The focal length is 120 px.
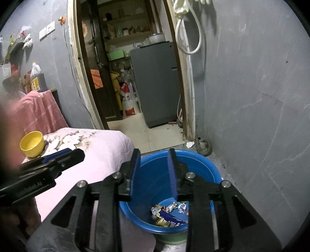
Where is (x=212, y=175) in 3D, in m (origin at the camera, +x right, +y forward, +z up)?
(0.160, 0.270, -0.140)

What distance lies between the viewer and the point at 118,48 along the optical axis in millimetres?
1650

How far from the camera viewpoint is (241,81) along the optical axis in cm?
40.2

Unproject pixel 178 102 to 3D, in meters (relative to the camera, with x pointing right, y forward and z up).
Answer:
(0.267, 1.213, 0.223)

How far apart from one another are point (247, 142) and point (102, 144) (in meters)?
0.63

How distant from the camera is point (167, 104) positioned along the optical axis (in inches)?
47.67

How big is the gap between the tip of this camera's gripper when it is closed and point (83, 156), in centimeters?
9.3

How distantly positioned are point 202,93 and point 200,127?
28.0 cm

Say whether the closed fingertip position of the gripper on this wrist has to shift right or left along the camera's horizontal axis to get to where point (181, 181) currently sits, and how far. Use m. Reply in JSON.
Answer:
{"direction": "right", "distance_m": 0.019}

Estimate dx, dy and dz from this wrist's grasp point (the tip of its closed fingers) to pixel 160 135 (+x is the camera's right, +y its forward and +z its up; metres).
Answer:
(0.079, 1.064, -0.085)

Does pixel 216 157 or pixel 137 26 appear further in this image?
pixel 137 26

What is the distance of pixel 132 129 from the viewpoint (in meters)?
1.41

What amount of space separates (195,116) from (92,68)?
1.38m

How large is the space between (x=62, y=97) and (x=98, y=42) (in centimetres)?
99.6

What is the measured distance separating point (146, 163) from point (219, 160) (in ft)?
2.15

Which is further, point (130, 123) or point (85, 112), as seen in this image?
point (130, 123)

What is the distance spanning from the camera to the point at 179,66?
30.78 inches

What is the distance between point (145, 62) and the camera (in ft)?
3.24

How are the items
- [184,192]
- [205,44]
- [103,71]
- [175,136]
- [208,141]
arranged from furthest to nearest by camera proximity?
1. [103,71]
2. [175,136]
3. [208,141]
4. [205,44]
5. [184,192]

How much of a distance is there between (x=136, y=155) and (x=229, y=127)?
2.170ft

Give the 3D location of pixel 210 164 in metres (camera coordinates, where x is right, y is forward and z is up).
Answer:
(0.163, 0.293, -0.116)

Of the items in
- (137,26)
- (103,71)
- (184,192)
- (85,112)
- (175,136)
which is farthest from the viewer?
(137,26)

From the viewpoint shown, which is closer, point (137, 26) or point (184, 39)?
point (184, 39)

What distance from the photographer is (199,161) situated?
0.33 m

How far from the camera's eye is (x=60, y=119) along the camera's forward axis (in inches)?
24.72

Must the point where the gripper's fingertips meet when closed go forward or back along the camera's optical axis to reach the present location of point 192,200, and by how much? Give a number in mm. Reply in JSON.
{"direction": "back", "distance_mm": 74}

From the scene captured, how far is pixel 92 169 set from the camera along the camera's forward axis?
0.869ft
